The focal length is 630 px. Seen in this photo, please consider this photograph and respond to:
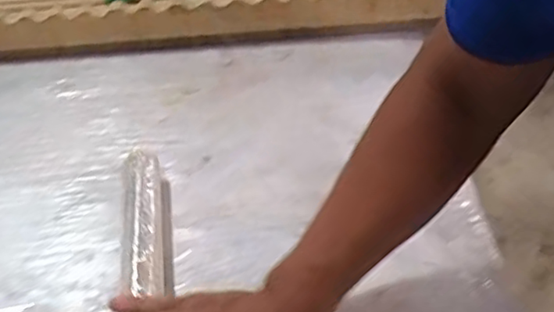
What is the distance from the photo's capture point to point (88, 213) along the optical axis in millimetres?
674

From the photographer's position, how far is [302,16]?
0.824 m

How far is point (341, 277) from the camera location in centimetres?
51.3

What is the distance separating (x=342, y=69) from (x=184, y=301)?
1.290ft

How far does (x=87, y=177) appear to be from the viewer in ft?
2.311

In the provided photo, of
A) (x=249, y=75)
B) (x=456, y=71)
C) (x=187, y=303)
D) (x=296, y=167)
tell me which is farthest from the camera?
(x=249, y=75)

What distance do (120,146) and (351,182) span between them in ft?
1.090

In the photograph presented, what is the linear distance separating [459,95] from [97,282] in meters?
0.382

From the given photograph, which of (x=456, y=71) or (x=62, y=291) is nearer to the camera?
(x=456, y=71)

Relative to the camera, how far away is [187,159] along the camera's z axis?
719 mm

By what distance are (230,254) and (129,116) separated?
25.1 cm

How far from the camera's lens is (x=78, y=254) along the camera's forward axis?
634mm

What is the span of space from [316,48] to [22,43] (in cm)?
40.5

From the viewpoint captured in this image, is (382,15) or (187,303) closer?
(187,303)

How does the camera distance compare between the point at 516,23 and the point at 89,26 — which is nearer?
the point at 516,23

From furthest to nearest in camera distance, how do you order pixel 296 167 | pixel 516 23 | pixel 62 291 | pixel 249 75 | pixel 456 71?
pixel 249 75, pixel 296 167, pixel 62 291, pixel 456 71, pixel 516 23

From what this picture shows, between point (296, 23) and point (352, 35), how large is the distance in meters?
0.079

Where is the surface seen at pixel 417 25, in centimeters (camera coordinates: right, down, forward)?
(18.8, -17.6, 85.6)

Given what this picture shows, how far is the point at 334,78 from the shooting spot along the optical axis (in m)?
0.799

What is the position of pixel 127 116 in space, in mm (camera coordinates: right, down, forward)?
(-188, -49, 776)

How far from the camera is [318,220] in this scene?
528 mm

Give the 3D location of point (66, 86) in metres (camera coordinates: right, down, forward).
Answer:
(-0.280, -0.093, 0.812)

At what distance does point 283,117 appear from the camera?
764 mm
